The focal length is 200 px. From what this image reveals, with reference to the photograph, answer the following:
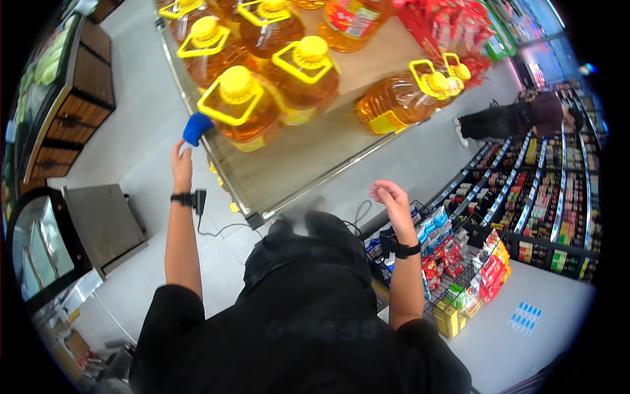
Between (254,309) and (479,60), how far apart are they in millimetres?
1386

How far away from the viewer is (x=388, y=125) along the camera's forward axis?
54.8cm

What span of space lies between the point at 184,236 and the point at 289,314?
0.880ft

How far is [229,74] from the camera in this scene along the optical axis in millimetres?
264

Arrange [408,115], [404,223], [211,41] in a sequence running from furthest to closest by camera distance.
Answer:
1. [408,115]
2. [404,223]
3. [211,41]

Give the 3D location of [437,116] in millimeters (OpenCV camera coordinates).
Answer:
(1393, -756, 1763)

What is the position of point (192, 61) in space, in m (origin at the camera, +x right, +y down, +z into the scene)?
(-0.260, -0.280, 0.328)

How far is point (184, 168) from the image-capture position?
430 mm

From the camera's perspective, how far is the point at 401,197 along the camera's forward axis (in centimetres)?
41.7

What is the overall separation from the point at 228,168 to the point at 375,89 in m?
0.50

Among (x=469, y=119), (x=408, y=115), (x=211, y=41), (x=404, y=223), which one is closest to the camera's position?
(x=211, y=41)

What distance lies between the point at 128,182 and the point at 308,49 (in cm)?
190.9

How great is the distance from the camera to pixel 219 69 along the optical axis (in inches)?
15.04

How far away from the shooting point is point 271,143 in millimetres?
628

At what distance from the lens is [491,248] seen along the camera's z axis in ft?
2.40

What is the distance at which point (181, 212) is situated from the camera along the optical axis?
1.261 ft

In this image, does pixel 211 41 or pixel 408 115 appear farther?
pixel 408 115

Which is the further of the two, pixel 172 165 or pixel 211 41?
pixel 172 165

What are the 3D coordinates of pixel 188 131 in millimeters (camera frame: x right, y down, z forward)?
(-379, -171, 530)

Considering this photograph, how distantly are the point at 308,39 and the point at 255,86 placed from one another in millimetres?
129

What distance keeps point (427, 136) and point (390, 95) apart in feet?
5.57

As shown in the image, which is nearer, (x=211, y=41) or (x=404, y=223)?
(x=211, y=41)

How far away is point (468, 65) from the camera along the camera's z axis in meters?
0.59
